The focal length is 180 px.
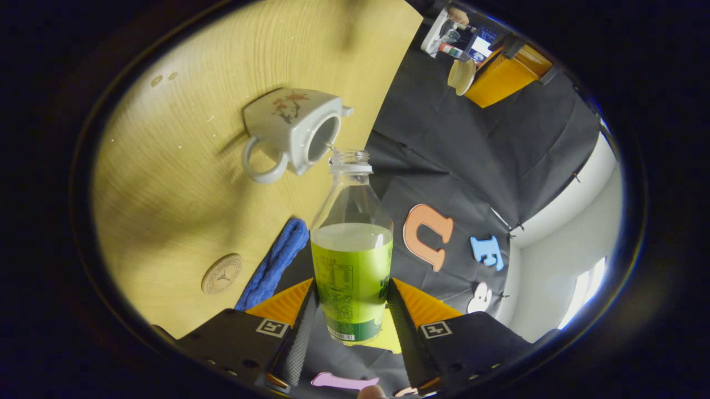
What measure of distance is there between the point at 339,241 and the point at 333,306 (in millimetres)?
62

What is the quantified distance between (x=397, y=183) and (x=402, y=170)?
0.124 meters

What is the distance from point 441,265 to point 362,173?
0.821m

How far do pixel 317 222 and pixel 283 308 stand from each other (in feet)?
0.228

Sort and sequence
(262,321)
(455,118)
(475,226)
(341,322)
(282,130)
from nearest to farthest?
(262,321) < (282,130) < (341,322) < (455,118) < (475,226)

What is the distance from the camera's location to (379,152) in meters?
0.957

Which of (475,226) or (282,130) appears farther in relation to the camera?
(475,226)

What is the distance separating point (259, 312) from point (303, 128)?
0.415 ft

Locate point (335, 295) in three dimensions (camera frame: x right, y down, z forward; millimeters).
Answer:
(-14, 72, 108)

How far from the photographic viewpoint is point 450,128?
2.433 ft

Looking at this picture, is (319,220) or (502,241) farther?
(502,241)

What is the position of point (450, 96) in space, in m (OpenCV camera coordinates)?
(0.539, -0.702, 0.734)

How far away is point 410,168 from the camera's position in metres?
0.966

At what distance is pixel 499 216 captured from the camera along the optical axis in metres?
1.106

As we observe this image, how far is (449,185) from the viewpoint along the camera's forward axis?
0.996 metres

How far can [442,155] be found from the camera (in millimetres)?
876

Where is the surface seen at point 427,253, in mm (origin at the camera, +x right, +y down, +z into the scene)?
(327, 255, 738)

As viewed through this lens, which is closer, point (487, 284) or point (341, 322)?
point (341, 322)

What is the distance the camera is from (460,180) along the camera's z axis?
970mm

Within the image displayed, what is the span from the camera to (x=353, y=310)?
0.107 metres

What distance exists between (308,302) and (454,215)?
1.005 m

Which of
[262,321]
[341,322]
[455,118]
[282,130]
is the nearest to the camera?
[262,321]

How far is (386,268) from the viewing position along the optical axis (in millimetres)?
115
